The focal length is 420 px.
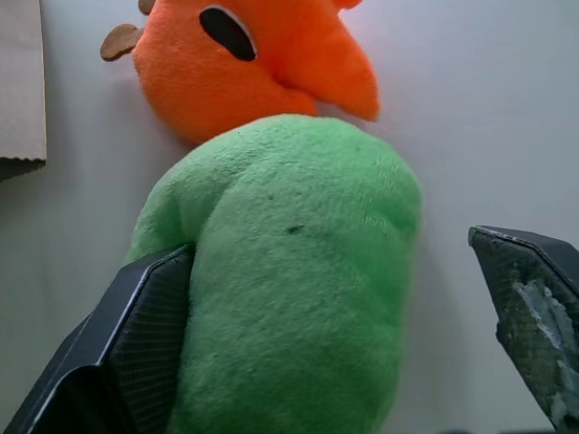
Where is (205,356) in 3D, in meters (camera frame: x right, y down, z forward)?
(-0.016, 0.027, 0.078)

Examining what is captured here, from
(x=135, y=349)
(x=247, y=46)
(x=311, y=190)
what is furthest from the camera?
(x=247, y=46)

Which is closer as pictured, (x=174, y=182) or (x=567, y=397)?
(x=567, y=397)

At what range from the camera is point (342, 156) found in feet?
0.343

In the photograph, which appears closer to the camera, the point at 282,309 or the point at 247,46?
the point at 282,309

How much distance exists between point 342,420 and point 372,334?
0.059 feet

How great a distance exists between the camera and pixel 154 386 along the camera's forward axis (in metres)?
0.071

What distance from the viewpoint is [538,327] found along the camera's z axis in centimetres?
7.5

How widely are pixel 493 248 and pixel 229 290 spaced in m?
0.058

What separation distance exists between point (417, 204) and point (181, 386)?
71 millimetres

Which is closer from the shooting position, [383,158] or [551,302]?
[551,302]

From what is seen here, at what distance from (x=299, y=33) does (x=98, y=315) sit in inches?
5.09

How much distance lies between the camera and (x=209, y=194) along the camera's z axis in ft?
0.310

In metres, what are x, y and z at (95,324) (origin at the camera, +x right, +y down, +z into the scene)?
(-0.031, 0.017, 0.066)

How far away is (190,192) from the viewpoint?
0.314 ft

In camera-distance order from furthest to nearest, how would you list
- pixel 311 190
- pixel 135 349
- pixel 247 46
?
pixel 247 46, pixel 311 190, pixel 135 349

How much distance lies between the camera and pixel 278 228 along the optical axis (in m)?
0.091

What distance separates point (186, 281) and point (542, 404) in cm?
7.1

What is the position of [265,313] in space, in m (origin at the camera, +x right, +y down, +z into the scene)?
(-0.005, 0.019, 0.083)

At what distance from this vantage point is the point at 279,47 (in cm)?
15.8

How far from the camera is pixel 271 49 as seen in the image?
0.158 m

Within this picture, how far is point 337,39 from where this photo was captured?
0.525ft
